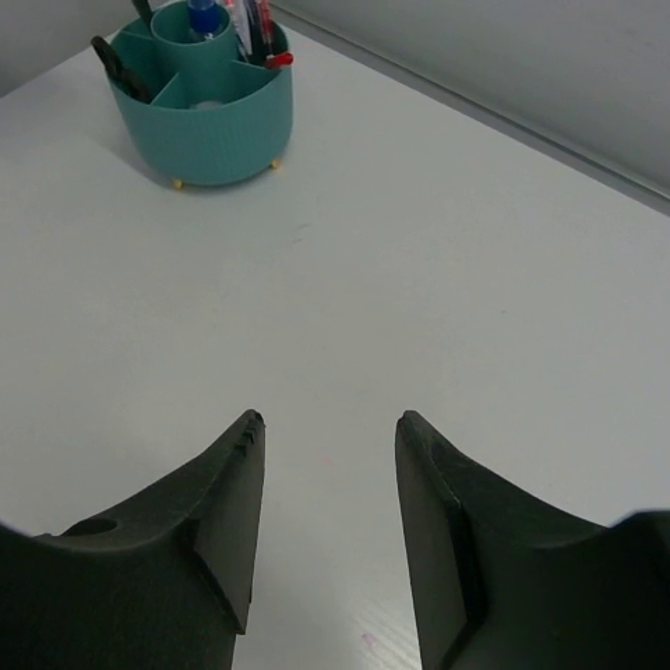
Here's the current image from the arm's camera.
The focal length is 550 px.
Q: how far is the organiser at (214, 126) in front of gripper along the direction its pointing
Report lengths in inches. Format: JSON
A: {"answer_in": 12.5}
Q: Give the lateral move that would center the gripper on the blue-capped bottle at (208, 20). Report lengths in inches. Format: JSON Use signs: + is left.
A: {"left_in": 3.6}
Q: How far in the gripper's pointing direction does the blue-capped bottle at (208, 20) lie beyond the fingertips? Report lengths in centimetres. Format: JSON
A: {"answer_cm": 37.2}
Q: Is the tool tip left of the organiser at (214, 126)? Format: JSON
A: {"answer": false}
